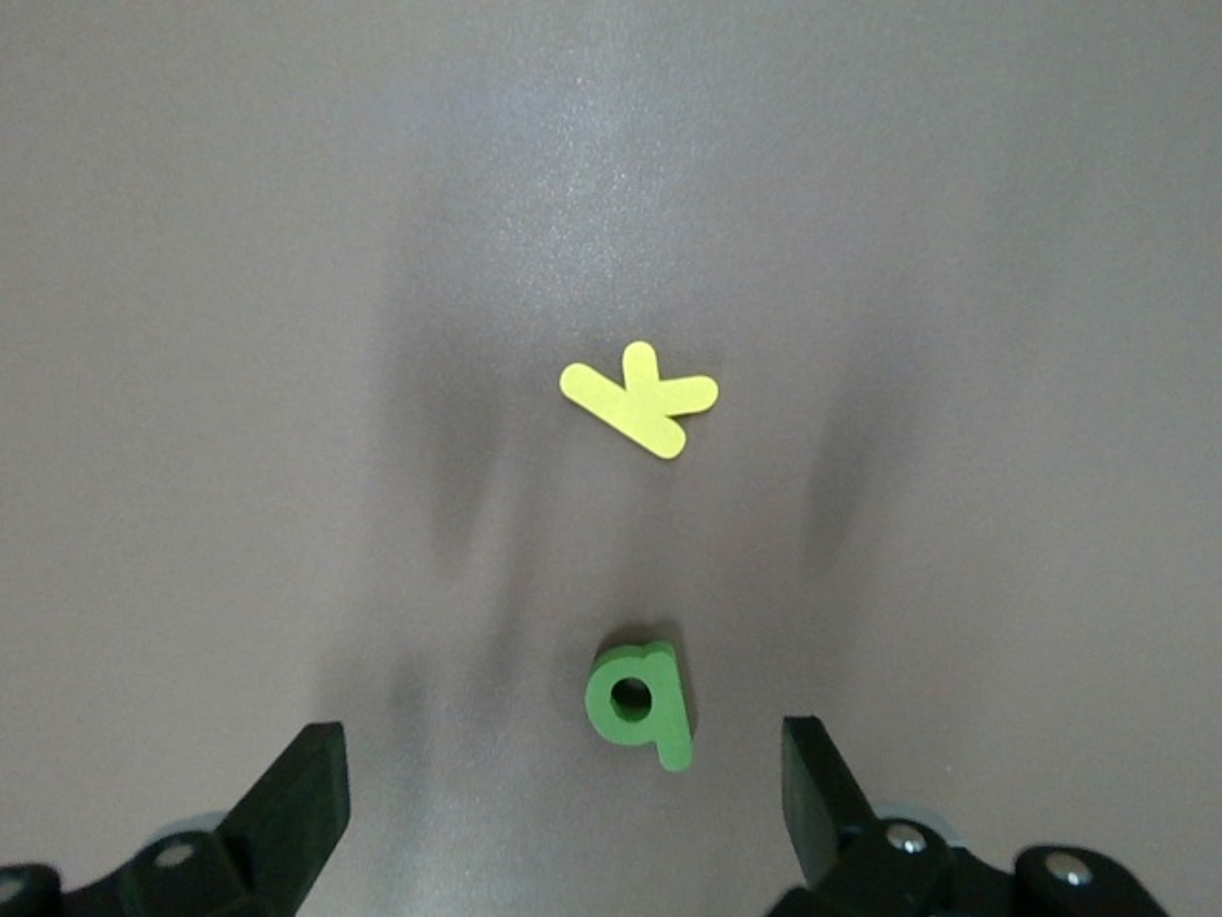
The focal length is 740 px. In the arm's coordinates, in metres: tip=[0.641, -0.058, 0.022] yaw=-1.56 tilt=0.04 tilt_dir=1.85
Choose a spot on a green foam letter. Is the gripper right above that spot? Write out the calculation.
Green foam letter: at (634, 692)
Where the gripper would land: (576, 679)
Offset right in the picture ≈ 0.015 m
Offset up in the picture ≈ -0.003 m
Picture right, in the arm's axes = (cos(yaw), sin(yaw)) = (cos(-1.56), sin(-1.56)) = (0.011, -1.000)
Picture up, in the arm's axes = (-sin(yaw), cos(yaw)) = (1.000, 0.011)
Move = offset right × picture right + offset up × picture up = 0.015 × (0.011, -1.000) + (-0.003) × (1.000, 0.011) = (-0.003, -0.015) m
Target = tip + move = (0.641, -0.058) + (-0.003, -0.015) = (0.638, -0.073) m
Length of the move = √((-0.003)² + (-0.015)²) = 0.015 m
Lined up (within 0.02 m)? 0.015 < 0.02, so yes
